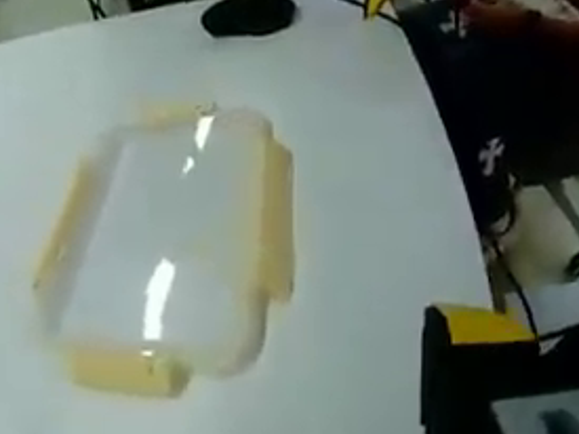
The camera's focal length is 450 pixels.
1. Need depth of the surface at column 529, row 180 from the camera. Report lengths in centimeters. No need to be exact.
Looks like 68 cm.
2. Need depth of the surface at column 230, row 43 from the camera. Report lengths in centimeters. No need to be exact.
Looks like 41 cm.
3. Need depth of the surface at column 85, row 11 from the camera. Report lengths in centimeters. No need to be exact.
Looks like 221 cm.
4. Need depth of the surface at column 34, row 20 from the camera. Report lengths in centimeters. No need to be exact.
Looks like 229 cm.
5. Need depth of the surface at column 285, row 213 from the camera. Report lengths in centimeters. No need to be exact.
Looks like 28 cm.
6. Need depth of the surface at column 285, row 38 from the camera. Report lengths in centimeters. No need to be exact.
Looks like 41 cm.
